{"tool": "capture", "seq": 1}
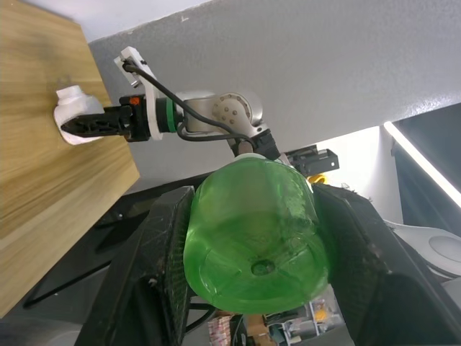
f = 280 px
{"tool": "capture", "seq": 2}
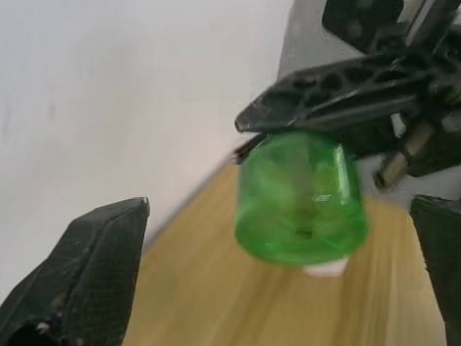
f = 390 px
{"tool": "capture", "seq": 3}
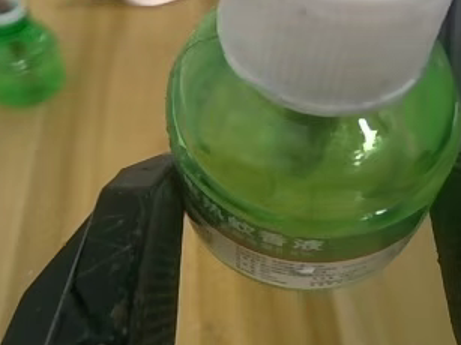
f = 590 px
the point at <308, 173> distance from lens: 2.8 inches
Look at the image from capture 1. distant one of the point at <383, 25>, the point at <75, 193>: the point at <383, 25>
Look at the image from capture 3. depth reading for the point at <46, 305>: 2.6 inches
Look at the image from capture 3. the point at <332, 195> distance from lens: 2.8 inches
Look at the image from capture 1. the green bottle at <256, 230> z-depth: 3.1 inches
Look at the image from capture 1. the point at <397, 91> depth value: 31.0 inches
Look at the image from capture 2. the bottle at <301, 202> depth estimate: 4.5 inches
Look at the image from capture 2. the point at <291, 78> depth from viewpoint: 5.4 inches
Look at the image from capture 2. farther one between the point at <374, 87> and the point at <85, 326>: the point at <374, 87>
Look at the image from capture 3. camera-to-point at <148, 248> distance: 2.8 inches
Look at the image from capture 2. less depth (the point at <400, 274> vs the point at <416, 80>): the point at <416, 80>
